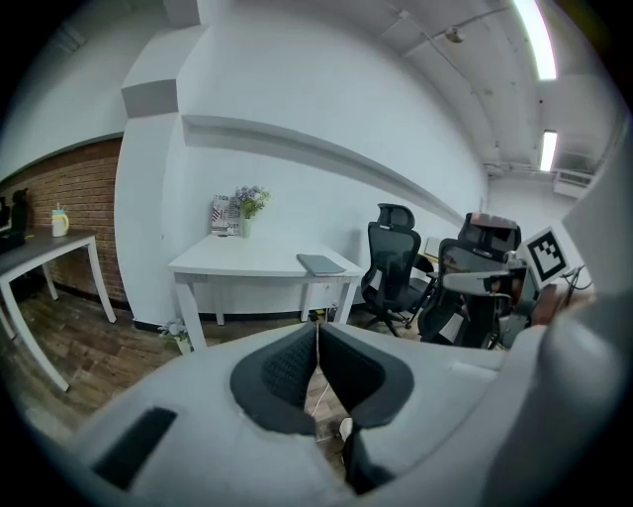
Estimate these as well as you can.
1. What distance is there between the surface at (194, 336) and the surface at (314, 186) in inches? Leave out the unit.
45.6
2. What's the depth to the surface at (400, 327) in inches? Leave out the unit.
54.8
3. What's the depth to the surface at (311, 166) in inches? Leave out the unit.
40.0
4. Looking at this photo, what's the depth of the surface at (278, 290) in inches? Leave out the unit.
47.3
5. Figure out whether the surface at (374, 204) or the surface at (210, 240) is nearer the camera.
surface at (210, 240)
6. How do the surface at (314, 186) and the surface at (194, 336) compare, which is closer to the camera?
surface at (194, 336)
